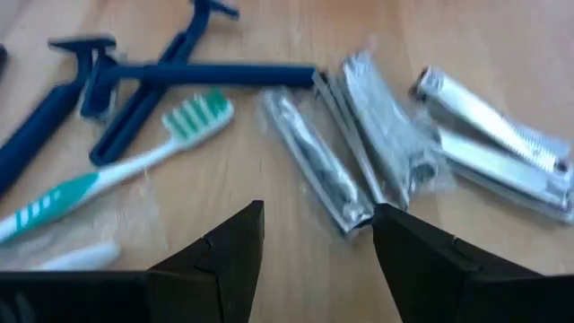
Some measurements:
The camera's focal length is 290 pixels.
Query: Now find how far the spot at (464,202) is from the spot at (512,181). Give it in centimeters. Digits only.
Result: 2.0
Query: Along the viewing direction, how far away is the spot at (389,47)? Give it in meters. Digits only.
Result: 0.169
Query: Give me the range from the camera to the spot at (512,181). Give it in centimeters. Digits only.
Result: 11.9
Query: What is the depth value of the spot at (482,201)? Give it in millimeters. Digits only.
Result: 127
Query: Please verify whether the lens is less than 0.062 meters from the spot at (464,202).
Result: no
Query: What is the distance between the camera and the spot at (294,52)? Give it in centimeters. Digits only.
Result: 16.6
